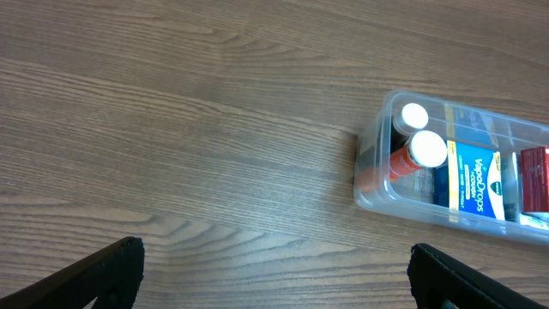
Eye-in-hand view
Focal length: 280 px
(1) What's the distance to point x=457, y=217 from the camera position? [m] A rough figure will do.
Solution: 0.29
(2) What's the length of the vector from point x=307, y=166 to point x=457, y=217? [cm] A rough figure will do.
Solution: 18
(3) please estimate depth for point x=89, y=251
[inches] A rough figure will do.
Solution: 12
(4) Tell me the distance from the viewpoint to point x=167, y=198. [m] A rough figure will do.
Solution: 0.33
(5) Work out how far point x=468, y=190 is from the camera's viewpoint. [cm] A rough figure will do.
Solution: 36
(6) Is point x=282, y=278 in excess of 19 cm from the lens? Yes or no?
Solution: Yes
